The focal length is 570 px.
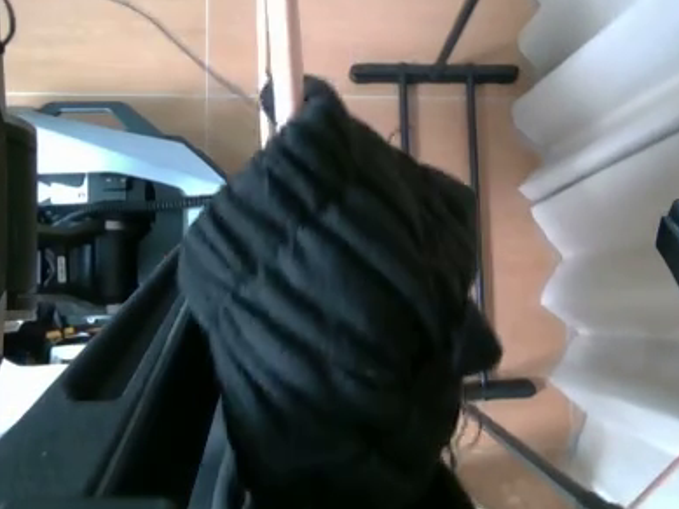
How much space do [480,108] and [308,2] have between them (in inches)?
18.92

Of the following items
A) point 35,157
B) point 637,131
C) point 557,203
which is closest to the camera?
point 35,157

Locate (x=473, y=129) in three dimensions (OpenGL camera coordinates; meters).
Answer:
(0.324, 0.302, -1.318)

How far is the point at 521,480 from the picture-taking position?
1.244 metres

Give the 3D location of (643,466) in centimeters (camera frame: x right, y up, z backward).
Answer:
(57.6, -40.6, -99.4)

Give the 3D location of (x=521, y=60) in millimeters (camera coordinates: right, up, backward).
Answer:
(451, 487, -1340)

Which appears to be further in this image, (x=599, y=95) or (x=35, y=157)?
(x=599, y=95)

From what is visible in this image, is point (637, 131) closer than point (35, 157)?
No

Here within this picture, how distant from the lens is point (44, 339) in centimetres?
104.7

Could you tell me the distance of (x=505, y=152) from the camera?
131.9 cm

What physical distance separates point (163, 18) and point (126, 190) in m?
0.475

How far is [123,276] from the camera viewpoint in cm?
101.4

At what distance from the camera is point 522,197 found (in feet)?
4.299

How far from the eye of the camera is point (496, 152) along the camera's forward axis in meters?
1.318

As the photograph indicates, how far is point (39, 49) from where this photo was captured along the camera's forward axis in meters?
1.243

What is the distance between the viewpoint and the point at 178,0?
4.142ft

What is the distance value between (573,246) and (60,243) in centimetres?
103.7

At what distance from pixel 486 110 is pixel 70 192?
90.2 centimetres

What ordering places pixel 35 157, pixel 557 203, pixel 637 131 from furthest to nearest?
1. pixel 557 203
2. pixel 637 131
3. pixel 35 157

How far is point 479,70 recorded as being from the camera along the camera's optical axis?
1.326 m

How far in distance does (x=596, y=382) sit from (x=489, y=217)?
442 millimetres

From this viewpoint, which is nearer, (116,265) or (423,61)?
(116,265)

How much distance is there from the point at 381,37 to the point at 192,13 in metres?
0.424
